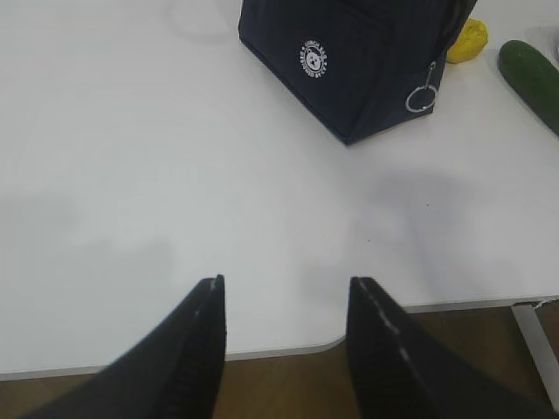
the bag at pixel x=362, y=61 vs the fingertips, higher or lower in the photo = higher
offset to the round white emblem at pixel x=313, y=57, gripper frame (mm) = 26 to the right; 49 up; 312 forward
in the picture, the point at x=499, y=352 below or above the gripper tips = below
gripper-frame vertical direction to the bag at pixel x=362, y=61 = up
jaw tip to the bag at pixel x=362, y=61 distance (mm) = 282
